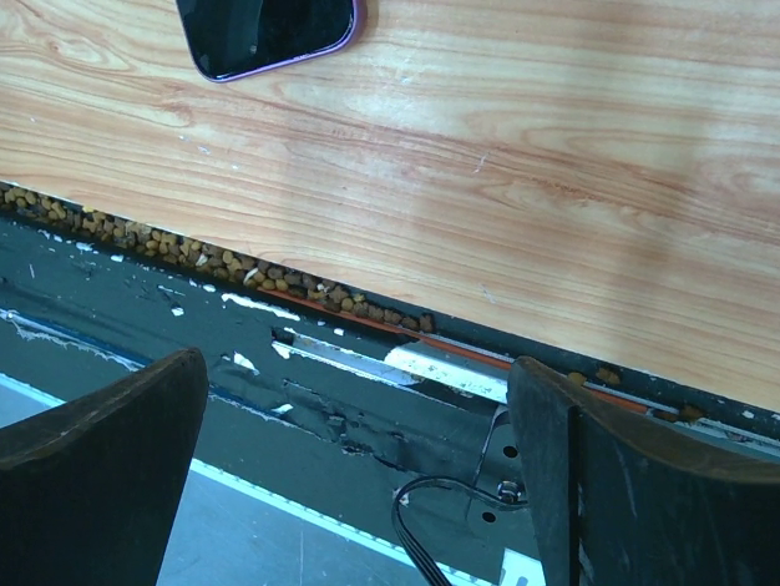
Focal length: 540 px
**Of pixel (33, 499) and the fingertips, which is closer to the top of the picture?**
The fingertips are closer to the top edge than pixel (33, 499).

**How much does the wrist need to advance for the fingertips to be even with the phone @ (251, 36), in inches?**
4.4 in ahead.

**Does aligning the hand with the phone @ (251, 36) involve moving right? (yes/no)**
no

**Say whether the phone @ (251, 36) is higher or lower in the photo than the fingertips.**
The phone @ (251, 36) is higher in the photo.

